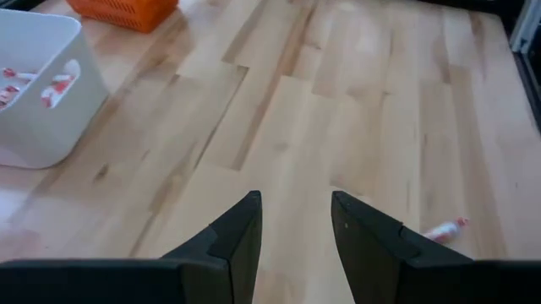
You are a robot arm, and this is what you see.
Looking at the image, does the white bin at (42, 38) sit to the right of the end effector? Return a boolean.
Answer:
False
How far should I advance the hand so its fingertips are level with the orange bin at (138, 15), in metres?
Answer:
Approx. 0.314 metres.
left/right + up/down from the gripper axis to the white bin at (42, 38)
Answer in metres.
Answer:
Go 0.255 metres left and 0.073 metres up.
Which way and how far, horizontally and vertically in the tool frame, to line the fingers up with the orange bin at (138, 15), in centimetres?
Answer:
You'd move 19.4 centimetres left and 10.7 centimetres up.
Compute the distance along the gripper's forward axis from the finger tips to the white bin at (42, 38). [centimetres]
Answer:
That'd be 21.4 centimetres.
